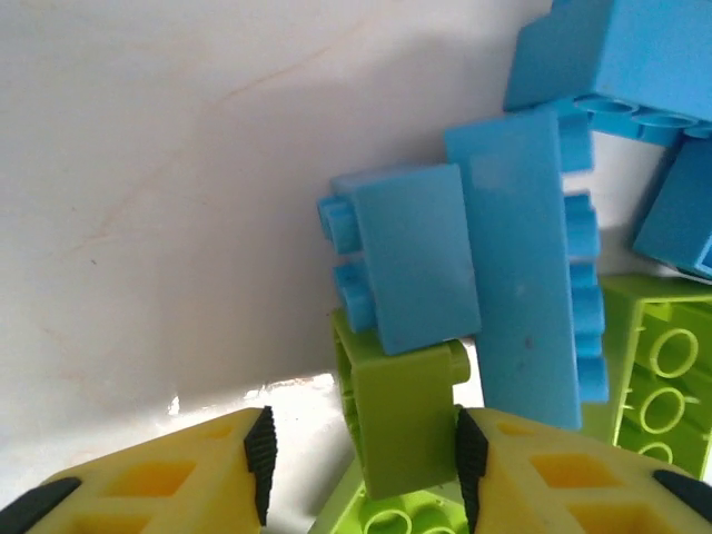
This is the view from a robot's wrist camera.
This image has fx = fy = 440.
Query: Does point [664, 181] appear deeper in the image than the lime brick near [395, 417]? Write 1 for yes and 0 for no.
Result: 1
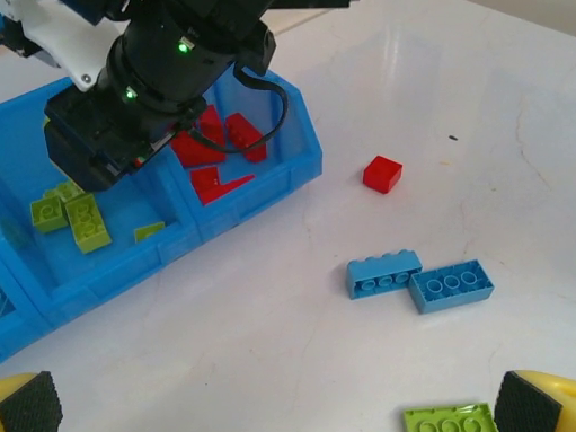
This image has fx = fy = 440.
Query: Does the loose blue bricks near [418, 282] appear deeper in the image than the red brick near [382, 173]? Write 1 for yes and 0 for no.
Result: 0
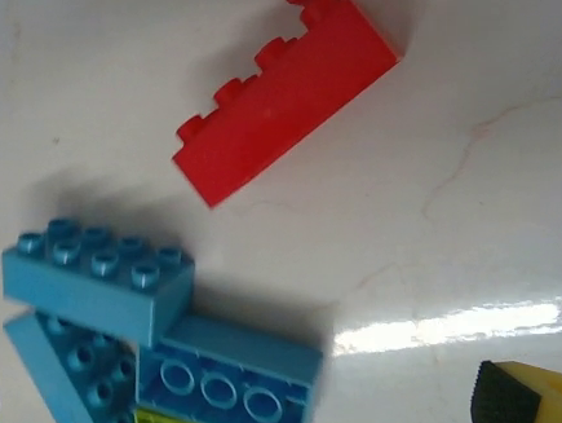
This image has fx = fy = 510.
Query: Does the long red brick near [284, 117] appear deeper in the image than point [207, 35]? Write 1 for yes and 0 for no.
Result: 0
